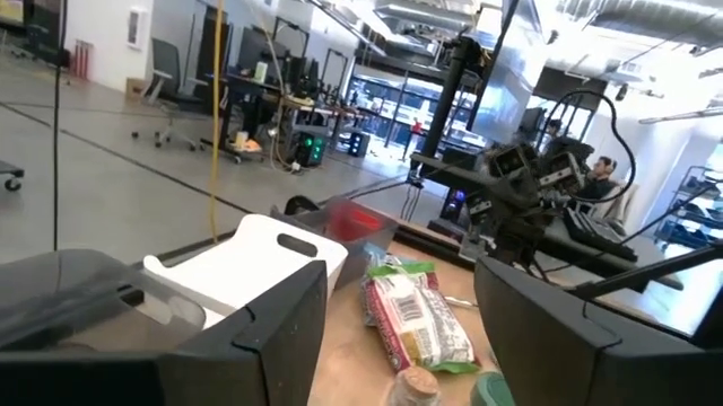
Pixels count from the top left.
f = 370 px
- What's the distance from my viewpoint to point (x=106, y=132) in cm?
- 407 cm
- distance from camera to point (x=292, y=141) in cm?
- 496 cm
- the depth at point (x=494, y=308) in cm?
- 9 cm
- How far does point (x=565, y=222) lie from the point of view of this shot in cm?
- 114 cm
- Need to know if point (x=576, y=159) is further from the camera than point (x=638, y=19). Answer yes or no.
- No
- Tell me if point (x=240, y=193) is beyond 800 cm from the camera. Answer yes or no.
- No
